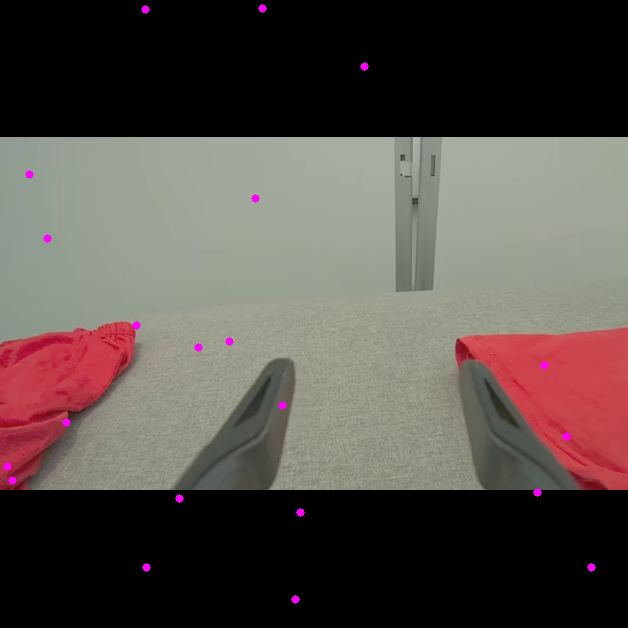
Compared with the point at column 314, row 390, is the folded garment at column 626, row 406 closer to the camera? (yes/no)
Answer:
yes
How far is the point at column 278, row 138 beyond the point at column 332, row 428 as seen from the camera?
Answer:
453 mm
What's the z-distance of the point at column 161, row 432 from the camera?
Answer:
306 mm
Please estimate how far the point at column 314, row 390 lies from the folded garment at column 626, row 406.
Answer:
214 mm
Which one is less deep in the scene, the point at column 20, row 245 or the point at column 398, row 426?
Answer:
the point at column 398, row 426
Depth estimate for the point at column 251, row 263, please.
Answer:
829 mm
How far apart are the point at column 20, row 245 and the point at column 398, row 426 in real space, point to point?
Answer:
829 mm
